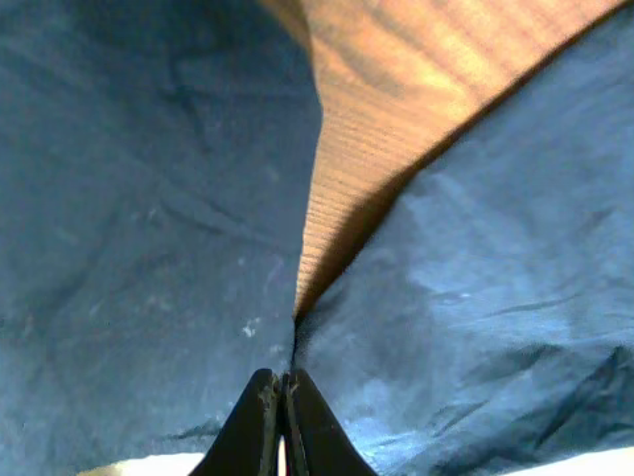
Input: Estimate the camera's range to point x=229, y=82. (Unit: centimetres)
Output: The depth is 15.4 centimetres.
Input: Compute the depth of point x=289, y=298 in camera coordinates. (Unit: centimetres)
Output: About 21.6 centimetres from the camera.
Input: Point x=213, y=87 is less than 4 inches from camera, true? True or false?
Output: False
